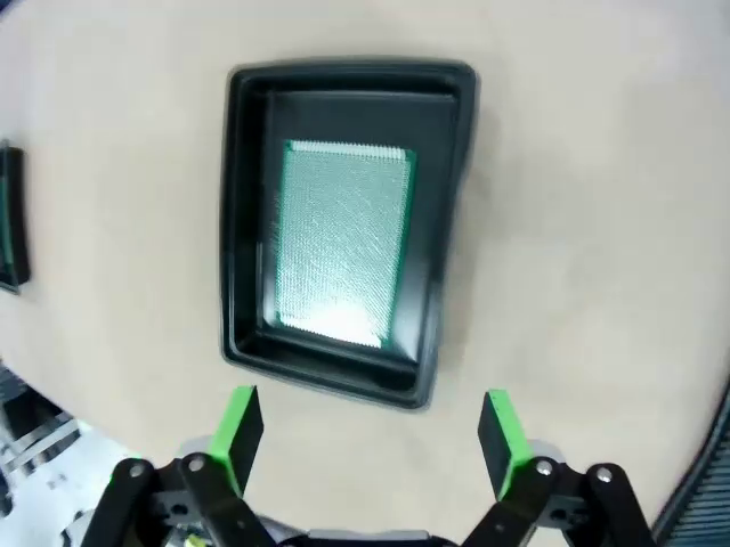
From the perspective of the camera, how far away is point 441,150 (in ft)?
0.689

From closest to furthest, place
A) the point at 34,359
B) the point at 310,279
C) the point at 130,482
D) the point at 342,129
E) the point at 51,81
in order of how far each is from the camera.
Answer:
the point at 130,482 < the point at 342,129 < the point at 310,279 < the point at 51,81 < the point at 34,359

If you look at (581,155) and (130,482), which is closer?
(130,482)

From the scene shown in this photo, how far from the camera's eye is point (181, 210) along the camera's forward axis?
0.280m

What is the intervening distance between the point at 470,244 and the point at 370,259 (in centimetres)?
5.9

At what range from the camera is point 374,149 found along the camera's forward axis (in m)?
0.222

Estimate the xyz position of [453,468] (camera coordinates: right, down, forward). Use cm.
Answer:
(6.3, 13.1, 26.5)

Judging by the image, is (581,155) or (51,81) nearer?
(581,155)

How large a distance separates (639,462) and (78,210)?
0.520m

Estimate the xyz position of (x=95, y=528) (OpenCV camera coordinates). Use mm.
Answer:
(-61, 55, 66)

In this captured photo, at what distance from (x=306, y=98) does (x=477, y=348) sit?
181mm

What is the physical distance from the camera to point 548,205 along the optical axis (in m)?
0.201

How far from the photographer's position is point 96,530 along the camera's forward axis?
65mm

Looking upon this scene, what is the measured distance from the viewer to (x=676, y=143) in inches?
6.51

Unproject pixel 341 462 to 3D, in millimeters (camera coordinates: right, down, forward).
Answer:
(-18, 137, 295)

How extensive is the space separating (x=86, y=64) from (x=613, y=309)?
47.0 centimetres

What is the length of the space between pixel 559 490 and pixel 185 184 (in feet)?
0.947

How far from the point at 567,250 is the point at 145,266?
31.2 centimetres

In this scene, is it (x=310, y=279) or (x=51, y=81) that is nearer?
(x=310, y=279)

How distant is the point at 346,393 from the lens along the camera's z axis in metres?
0.235

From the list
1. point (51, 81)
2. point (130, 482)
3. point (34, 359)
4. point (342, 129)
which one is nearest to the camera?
point (130, 482)

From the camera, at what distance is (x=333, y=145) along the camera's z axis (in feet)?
0.751

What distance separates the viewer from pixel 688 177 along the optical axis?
0.168 meters
